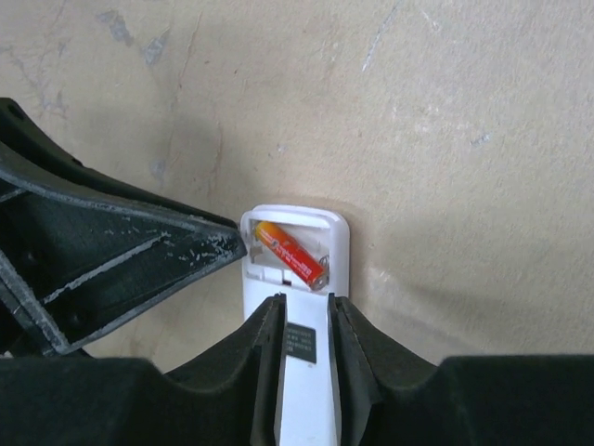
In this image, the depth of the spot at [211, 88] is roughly 21.5 cm.
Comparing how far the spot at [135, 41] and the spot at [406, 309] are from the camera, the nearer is the spot at [406, 309].
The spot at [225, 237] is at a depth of 17.6 cm.
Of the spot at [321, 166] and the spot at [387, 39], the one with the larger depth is the spot at [321, 166].
